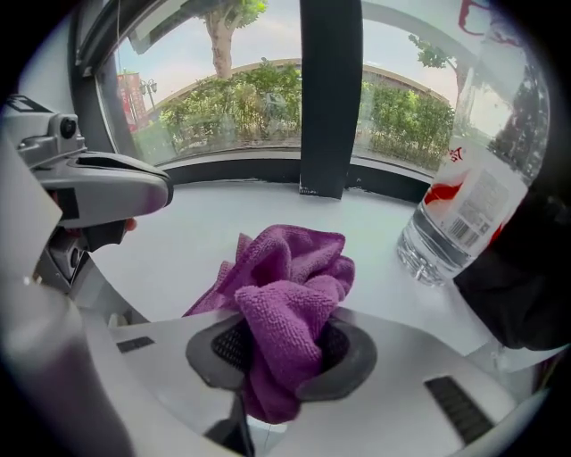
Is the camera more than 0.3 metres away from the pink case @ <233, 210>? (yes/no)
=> Not visible.
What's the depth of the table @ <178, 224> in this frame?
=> 0.197 metres.
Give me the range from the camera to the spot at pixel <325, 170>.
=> 0.191 metres.
